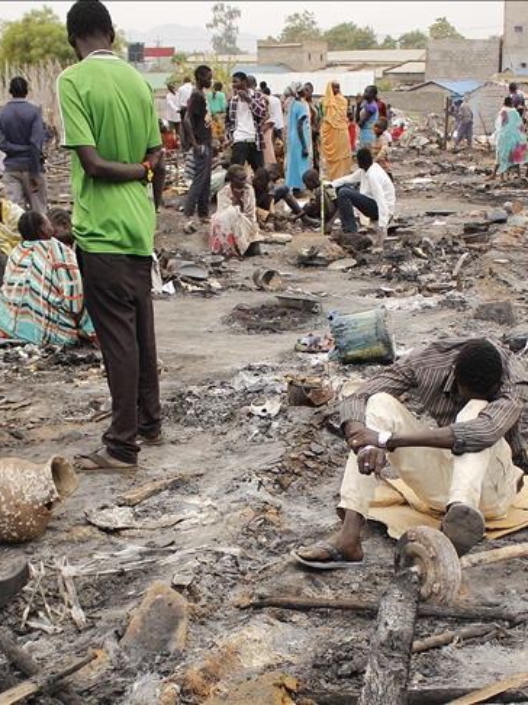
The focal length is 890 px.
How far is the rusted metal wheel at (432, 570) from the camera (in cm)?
314.8
